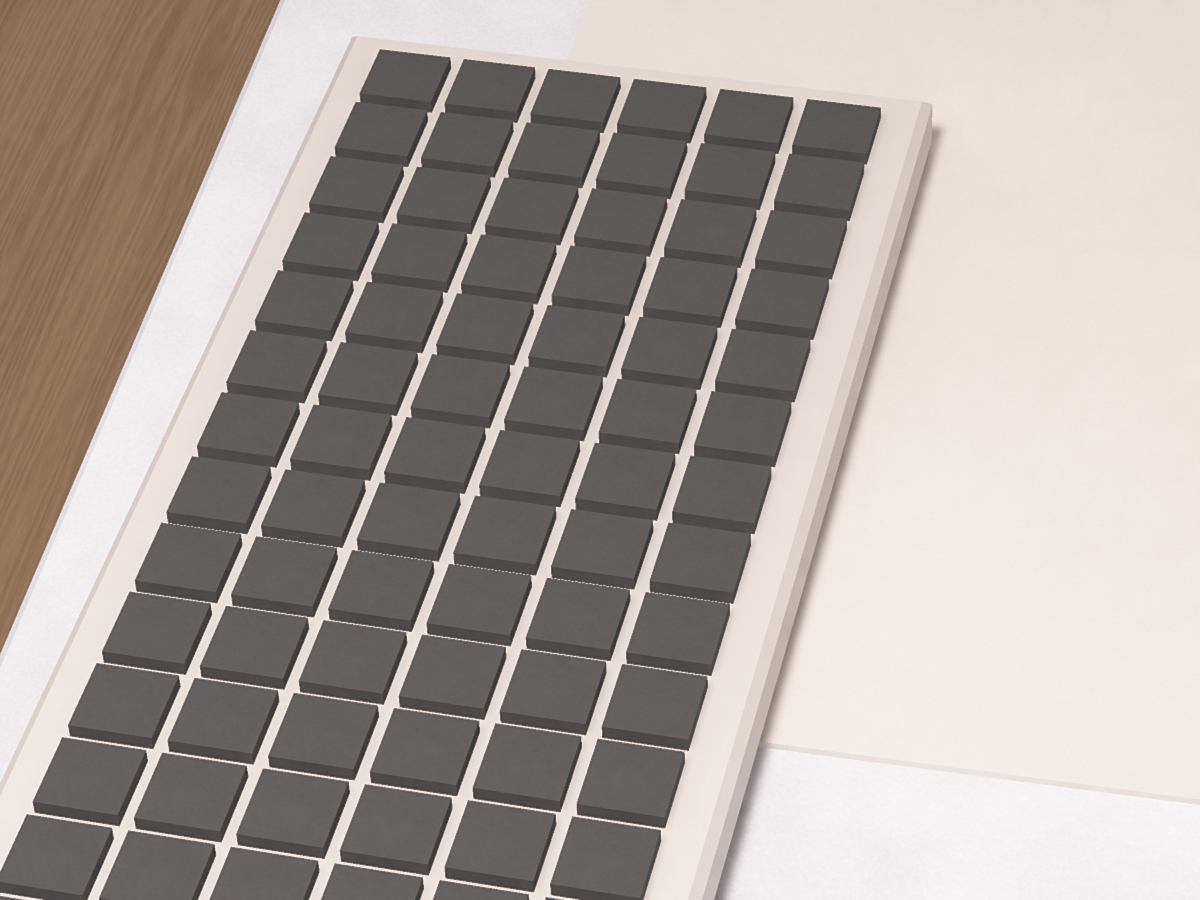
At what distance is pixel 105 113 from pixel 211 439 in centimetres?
132.3

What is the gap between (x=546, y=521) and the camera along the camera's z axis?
0.747m

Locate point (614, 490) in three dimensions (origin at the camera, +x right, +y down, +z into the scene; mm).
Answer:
(3, 8, 753)

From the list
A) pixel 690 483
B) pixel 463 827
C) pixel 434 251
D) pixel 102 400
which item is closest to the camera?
pixel 463 827

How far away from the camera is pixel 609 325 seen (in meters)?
0.788

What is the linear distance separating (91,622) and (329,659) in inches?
1.89

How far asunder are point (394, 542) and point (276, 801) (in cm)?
6.8

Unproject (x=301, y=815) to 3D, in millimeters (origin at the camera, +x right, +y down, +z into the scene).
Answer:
(-53, 65, 695)

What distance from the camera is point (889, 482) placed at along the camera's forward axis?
2.547ft

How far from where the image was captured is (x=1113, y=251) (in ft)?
2.708

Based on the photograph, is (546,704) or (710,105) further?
(710,105)

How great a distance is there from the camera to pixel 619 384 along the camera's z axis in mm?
775

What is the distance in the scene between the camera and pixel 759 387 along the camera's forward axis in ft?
2.537

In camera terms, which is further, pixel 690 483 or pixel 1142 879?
pixel 690 483

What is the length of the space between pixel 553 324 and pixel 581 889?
0.149m

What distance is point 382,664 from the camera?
2.366 feet

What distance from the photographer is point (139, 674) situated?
0.722 m
